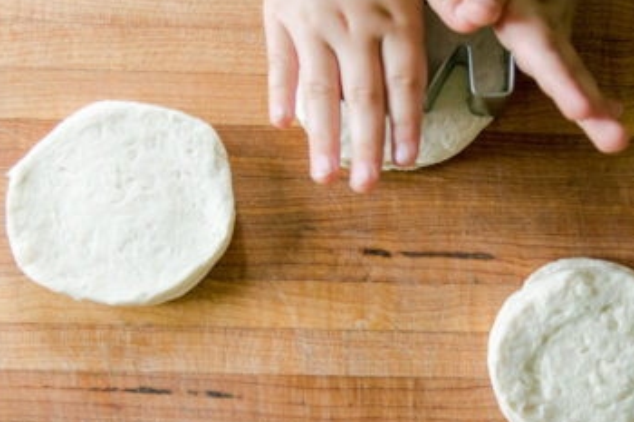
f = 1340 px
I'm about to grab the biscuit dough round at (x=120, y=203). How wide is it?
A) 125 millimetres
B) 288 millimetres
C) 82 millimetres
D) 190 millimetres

C

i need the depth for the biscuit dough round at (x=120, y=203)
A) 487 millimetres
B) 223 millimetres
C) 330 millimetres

A

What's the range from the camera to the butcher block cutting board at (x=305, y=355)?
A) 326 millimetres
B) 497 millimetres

B

